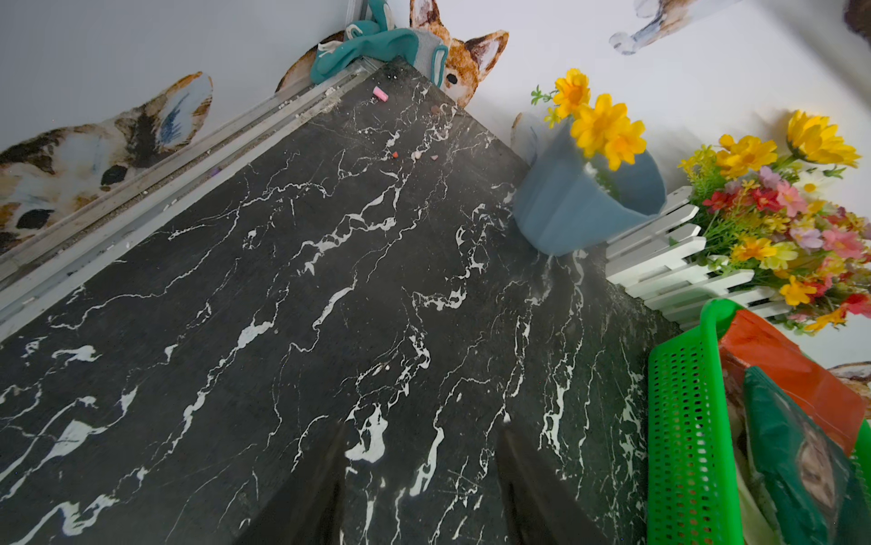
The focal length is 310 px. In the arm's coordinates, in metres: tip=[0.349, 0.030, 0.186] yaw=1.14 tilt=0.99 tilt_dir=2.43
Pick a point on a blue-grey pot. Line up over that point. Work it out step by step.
Blue-grey pot: at (570, 216)
Spot straight below the gripper: (339, 434)
Gap right in the picture ≈ 0.210 m
Gap up in the picture ≈ 0.198 m
Picture right, in the arm's axes = (cos(yaw), sin(yaw)) = (cos(1.14), sin(1.14)) = (0.418, 0.909)
Picture up, in the arm's axes = (-sin(yaw), cos(yaw)) = (-0.909, 0.418)
Move = gap right * picture right + gap up * picture up = 0.210 * (0.418, 0.909) + 0.198 * (-0.909, 0.418) = (-0.092, 0.274) m
Target = tip + move = (0.349, 0.030) + (-0.092, 0.274) = (0.257, 0.304) m
Distance to move = sqrt((-0.092)^2 + 0.274^2) = 0.289 m
Already lined up (within 0.02 m)? 0.289 >= 0.02, so no
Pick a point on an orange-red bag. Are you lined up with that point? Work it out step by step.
Orange-red bag: at (754, 345)
Spot straight below the gripper: (339, 434)
Gap right in the picture ≈ 0.432 m
Gap up in the picture ≈ 0.082 m
Picture right, in the arm's axes = (cos(yaw), sin(yaw)) = (cos(1.14), sin(1.14)) = (0.418, 0.909)
Picture up, in the arm's axes = (-sin(yaw), cos(yaw)) = (-0.909, 0.418)
Move = gap right * picture right + gap up * picture up = 0.432 * (0.418, 0.909) + 0.082 * (-0.909, 0.418) = (0.106, 0.427) m
Target = tip + move = (0.349, 0.030) + (0.106, 0.427) = (0.455, 0.457) m
Distance to move = sqrt(0.106^2 + 0.427^2) = 0.440 m
Lined up (within 0.02 m)? 0.440 >= 0.02, so no
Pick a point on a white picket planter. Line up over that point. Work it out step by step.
White picket planter: at (648, 265)
Spot straight below the gripper: (339, 434)
Gap right in the picture ≈ 0.357 m
Gap up in the picture ≈ 0.178 m
Picture right, in the arm's axes = (cos(yaw), sin(yaw)) = (cos(1.14), sin(1.14)) = (0.418, 0.909)
Picture up, in the arm's axes = (-sin(yaw), cos(yaw)) = (-0.909, 0.418)
Move = gap right * picture right + gap up * picture up = 0.357 * (0.418, 0.909) + 0.178 * (-0.909, 0.418) = (-0.013, 0.399) m
Target = tip + move = (0.349, 0.030) + (-0.013, 0.399) = (0.336, 0.429) m
Distance to move = sqrt((-0.013)^2 + 0.399^2) = 0.399 m
Already lined up (within 0.02 m)? 0.399 >= 0.02, so no
